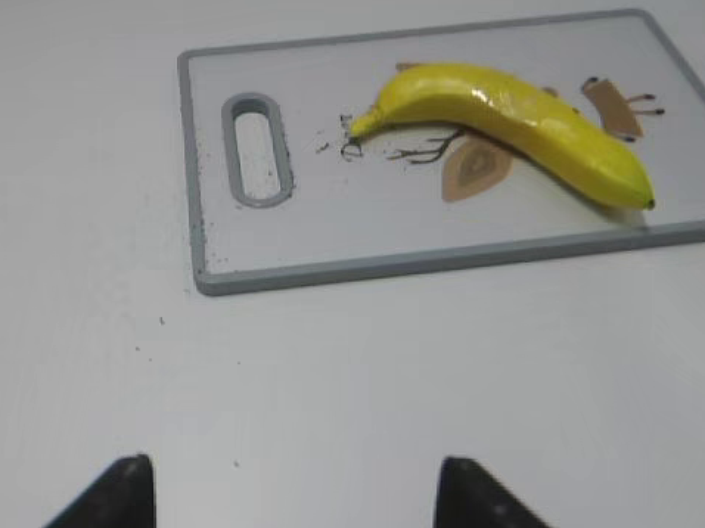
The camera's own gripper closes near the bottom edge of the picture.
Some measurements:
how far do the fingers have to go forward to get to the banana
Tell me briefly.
14.8 inches in the pointing direction.
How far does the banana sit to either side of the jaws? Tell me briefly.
4.8 inches right, approximately.
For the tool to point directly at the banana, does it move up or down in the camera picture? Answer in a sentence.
Nudge it up.
